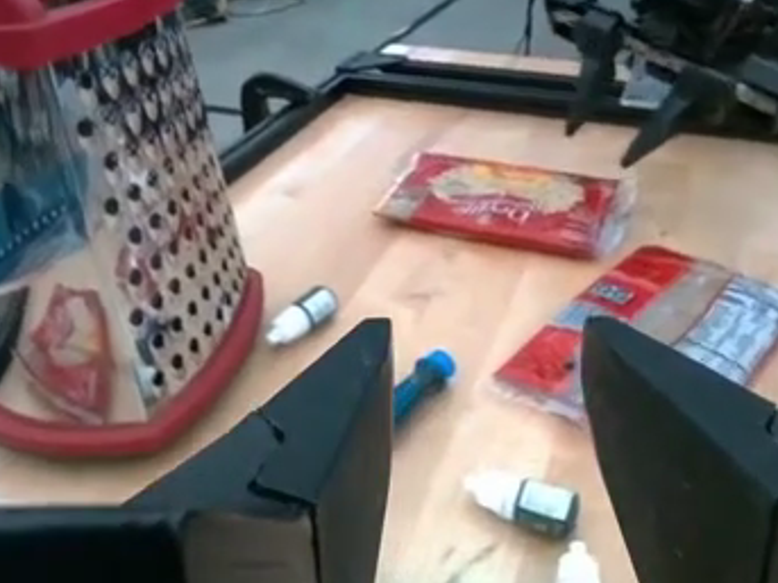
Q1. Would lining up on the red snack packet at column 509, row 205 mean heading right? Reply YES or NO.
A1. YES

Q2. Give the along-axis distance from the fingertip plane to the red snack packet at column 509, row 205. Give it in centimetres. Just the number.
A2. 40.6

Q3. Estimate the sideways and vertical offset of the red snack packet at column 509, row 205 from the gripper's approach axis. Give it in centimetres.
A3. right: 5.5, down: 12.0

